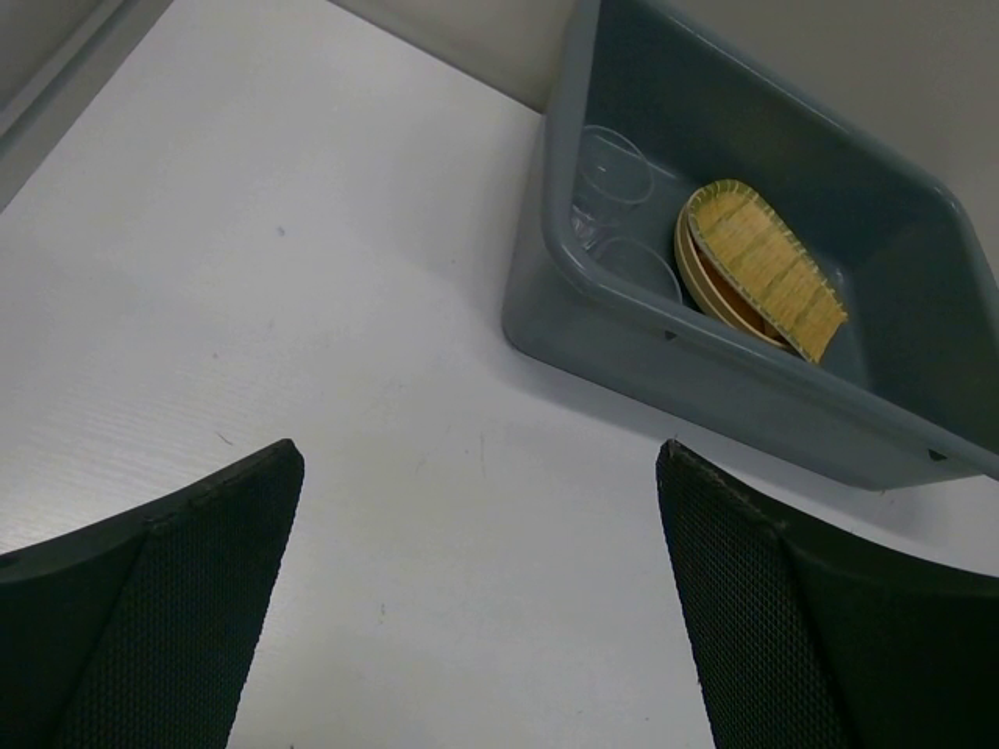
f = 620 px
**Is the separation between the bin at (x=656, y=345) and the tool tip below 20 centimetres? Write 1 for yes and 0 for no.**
0

